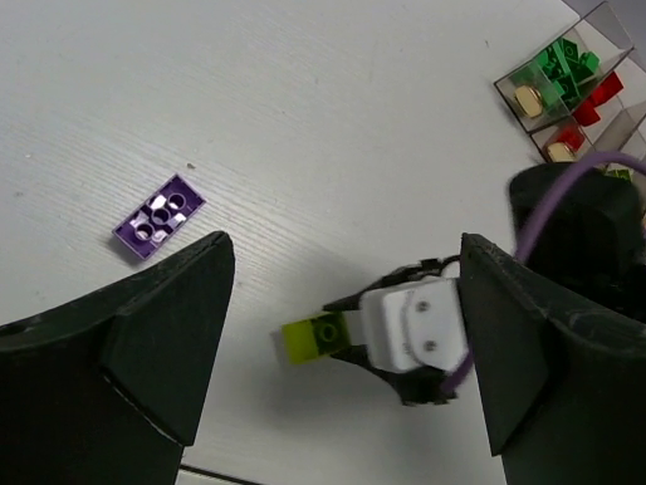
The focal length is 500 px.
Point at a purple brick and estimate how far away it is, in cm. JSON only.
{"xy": [172, 205], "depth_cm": 37.9}
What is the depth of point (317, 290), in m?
0.43
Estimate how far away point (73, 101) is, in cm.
37.6
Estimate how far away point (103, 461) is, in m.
0.08
